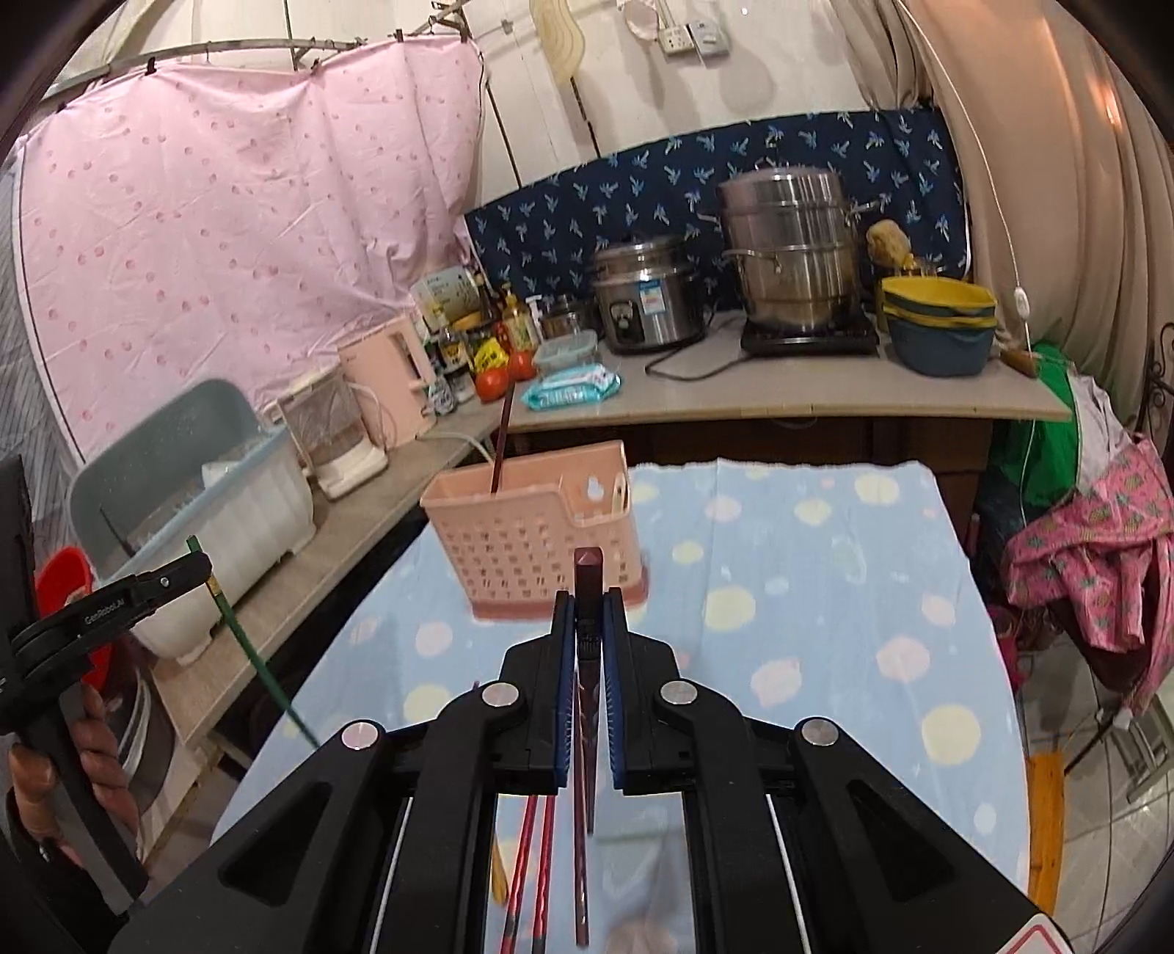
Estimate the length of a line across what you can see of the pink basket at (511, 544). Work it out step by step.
Real span ≈ 15.8 cm
Edges: (519, 457), (547, 616)
Apparent span = √((547 - 519)² + (616 - 457)²) = 161 px
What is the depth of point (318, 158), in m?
0.756
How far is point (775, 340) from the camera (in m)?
0.793
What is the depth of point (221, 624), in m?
0.491
